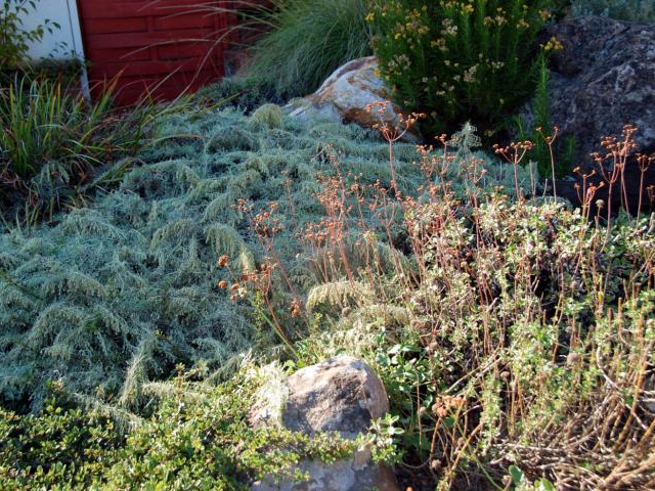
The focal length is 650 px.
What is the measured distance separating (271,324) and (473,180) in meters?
1.15

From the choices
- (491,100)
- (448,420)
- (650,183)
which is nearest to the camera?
(448,420)

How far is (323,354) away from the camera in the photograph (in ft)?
8.48

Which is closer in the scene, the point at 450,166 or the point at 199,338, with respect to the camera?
the point at 199,338

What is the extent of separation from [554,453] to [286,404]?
885 millimetres

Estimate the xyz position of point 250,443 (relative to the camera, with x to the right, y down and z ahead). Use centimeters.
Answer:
(-24, 62, 204)

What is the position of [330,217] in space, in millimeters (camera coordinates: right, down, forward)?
(12, -139, 3233)

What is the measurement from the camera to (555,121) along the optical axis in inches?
179

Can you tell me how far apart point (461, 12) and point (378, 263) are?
94.4 inches

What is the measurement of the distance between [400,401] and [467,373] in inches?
10.8

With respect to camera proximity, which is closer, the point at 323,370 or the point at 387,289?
the point at 323,370

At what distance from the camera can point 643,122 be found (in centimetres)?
416

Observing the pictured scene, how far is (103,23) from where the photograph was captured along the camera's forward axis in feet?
23.6

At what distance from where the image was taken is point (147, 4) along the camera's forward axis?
7.24m

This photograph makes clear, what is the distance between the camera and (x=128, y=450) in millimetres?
2111

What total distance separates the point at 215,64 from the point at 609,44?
181 inches

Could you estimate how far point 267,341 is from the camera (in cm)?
286

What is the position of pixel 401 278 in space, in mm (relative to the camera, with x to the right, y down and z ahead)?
(330, 148, 2915)

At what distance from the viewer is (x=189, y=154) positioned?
4.29 meters

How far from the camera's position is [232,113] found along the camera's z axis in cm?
495

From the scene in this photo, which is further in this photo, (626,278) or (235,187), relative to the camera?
(235,187)

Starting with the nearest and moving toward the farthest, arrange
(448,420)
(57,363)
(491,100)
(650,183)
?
1. (448,420)
2. (57,363)
3. (650,183)
4. (491,100)

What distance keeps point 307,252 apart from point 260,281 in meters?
0.55
